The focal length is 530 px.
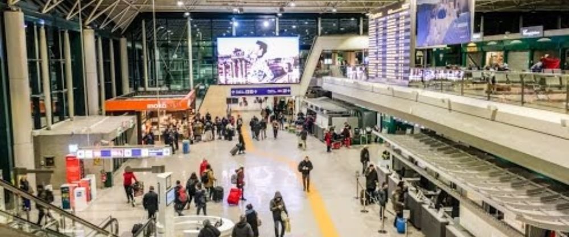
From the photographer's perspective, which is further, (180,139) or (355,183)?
(180,139)

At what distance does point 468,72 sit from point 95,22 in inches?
776

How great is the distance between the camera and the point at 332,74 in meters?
31.5

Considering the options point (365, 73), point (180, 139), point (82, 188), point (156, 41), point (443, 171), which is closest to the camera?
point (443, 171)

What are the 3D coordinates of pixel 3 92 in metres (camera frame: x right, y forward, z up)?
(-8.08, 15.25, 0.76)

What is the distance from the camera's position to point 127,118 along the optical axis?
22.5m

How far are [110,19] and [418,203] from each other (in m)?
20.8

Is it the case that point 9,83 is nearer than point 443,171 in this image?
No

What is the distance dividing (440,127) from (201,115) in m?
21.3

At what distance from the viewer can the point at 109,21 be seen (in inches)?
1089

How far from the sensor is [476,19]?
3816cm

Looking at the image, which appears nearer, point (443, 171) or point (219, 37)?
point (443, 171)

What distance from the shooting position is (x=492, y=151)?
10117 mm

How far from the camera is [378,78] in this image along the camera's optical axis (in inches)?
757

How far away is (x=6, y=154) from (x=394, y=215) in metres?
11.1

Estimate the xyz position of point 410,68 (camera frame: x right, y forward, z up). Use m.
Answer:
(3.68, 15.48, 1.46)

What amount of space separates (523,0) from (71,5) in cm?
2550

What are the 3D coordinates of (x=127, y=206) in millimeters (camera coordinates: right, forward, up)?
(-4541, 15344, -2547)

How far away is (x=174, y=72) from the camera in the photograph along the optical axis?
1457 inches

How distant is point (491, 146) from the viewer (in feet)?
33.2

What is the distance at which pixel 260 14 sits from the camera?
36.5 m

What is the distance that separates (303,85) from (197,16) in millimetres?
9026

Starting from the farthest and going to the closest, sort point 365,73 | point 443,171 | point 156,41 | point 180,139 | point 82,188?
point 156,41
point 180,139
point 365,73
point 82,188
point 443,171
